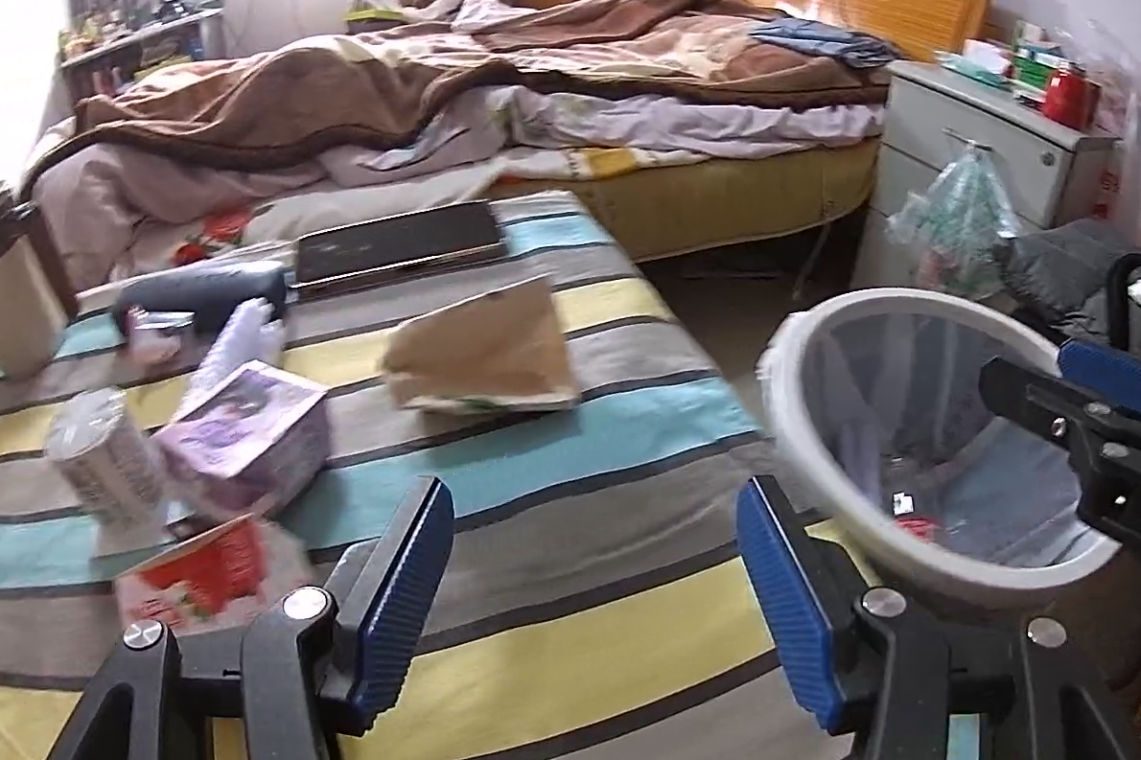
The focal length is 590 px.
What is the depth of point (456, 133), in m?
0.82
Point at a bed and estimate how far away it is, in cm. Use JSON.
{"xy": [510, 92], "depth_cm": 83.3}
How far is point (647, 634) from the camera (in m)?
0.19
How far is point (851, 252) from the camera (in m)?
1.19
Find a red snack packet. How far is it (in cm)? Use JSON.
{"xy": [198, 572], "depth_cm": 15.1}
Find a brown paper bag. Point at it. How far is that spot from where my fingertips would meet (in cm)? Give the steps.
Where the fingertips would meet: pixel (598, 488), depth ~ 13.1 cm
Brown paper bag: pixel (492, 357), depth ~ 27.7 cm
Ahead = object depth - fingertip depth = 27.7 - 13.1 = 14.6 cm
Right of the fingertips ~ -5.1 cm
Down from the fingertips ~ -2.4 cm
Total distance = sqrt(ahead**2 + right**2 + down**2) = sqrt(14.6**2 + (-5.1)**2 + (-2.4)**2) = 15.7 cm
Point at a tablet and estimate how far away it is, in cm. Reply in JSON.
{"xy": [401, 241], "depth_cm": 40.8}
